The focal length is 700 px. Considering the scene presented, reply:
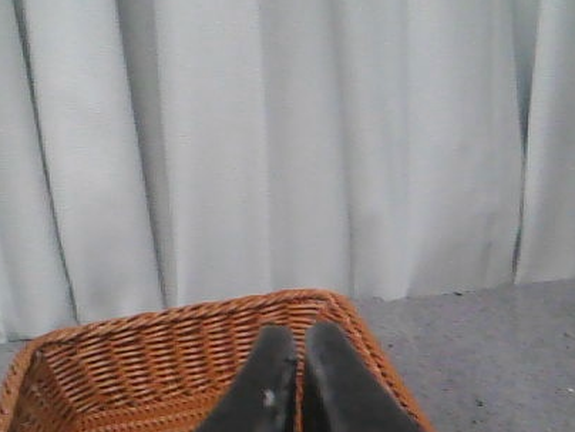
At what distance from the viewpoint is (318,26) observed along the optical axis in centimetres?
60.3

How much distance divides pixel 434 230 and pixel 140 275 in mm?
277

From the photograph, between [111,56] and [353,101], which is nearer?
[111,56]

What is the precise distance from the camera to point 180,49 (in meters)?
0.58

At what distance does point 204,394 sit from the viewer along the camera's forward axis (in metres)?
0.53

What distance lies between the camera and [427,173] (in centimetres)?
63.6

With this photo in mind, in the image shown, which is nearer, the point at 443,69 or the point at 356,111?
the point at 443,69

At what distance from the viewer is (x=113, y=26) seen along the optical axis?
567 mm

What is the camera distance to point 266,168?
0.63 metres

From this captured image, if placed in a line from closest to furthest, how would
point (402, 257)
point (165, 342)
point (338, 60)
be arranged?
1. point (165, 342)
2. point (338, 60)
3. point (402, 257)

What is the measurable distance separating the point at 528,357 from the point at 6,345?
0.46 m

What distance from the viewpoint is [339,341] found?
0.10m

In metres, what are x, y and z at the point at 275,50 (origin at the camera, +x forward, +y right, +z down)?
(0.598, -0.010, -0.141)

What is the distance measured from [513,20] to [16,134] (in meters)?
0.44

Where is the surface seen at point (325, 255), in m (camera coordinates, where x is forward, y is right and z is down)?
(0.675, 0.036, 0.038)

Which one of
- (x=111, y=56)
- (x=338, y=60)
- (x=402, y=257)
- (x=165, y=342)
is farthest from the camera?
(x=402, y=257)

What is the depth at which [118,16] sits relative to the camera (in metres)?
0.58

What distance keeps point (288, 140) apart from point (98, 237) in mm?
189

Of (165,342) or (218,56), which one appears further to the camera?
(218,56)

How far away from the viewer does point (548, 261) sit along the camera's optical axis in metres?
0.70

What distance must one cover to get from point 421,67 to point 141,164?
25.9cm

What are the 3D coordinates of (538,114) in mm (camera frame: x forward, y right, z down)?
(640, 229, -92)

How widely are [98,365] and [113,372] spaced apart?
0.038ft
